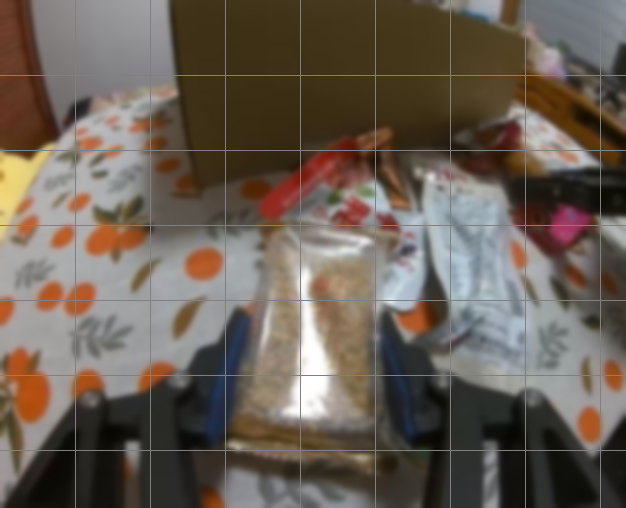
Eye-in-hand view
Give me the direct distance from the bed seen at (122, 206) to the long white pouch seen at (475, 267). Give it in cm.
My estimate is 21.3 cm.
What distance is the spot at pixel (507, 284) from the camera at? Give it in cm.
It's 13.9 cm away.
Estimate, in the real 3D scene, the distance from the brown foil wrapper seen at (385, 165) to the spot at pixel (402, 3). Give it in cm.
About 10.9 cm, straight-line.
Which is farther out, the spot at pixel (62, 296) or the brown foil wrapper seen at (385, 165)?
The farther one is the brown foil wrapper seen at (385, 165).
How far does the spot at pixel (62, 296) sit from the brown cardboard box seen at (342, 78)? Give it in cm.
roughly 20.8 cm
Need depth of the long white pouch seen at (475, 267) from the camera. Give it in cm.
Somewhere near 13.5 cm.
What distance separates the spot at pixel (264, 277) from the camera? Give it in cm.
The camera is 12.3 cm from the spot at pixel (264, 277).
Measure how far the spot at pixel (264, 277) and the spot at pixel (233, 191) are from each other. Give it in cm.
9.3 cm
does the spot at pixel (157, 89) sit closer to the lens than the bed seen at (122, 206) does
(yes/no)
no
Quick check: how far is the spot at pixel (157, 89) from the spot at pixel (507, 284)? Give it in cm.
Best guess: 140.2 cm.
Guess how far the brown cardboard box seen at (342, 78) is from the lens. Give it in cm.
17.2 cm, roughly.
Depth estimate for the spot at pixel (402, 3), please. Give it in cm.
About 14.0 cm from the camera.
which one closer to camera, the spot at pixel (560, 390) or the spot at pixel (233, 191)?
The spot at pixel (560, 390), I think.
